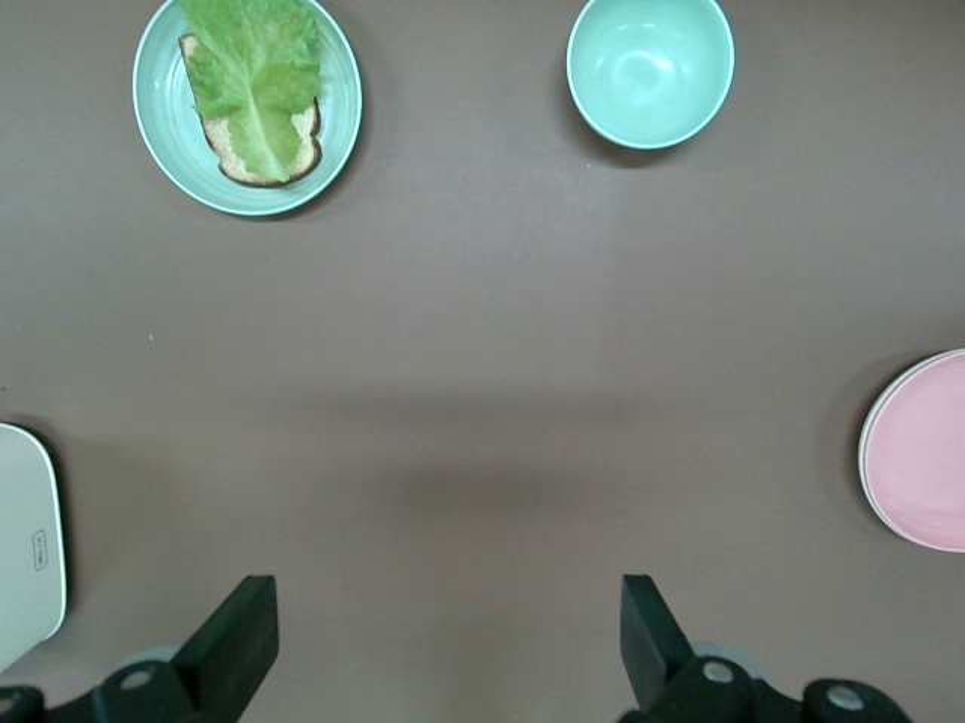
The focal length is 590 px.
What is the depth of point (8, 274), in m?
0.559
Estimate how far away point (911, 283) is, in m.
0.544
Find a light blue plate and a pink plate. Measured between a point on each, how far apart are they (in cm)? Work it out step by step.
Light blue plate: pixel (649, 61), depth ≈ 50.8 cm
Pink plate: pixel (912, 436), depth ≈ 55.7 cm
Difference across the image ≈ 42.9 cm
Depth difference = 55.7 - 50.8 = 4.9 cm
Straight-line distance = √(difference across the image² + depth difference²) = √(42.9² + 4.9²) = 43.2 cm
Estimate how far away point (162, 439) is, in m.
0.582
